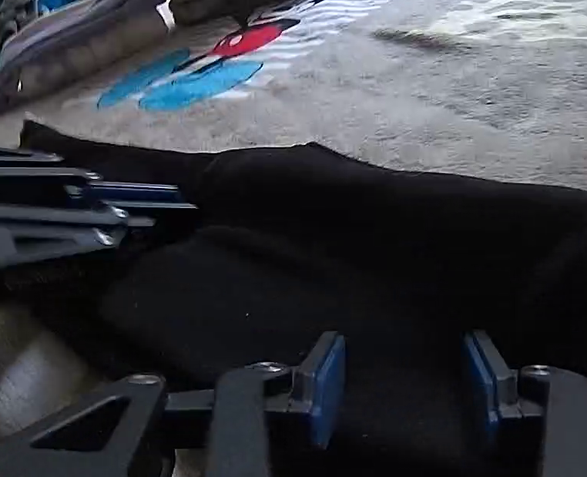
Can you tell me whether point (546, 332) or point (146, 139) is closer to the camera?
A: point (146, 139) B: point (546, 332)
B
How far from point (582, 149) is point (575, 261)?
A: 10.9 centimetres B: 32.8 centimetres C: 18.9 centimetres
A
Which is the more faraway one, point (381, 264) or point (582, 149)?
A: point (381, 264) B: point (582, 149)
B
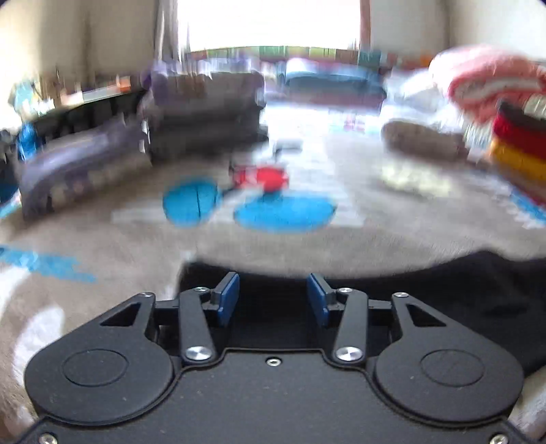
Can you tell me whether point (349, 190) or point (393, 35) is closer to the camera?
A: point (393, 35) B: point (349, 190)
B
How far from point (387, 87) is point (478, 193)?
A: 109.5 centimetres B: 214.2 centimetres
A
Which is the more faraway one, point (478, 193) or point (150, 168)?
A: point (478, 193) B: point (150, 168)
B
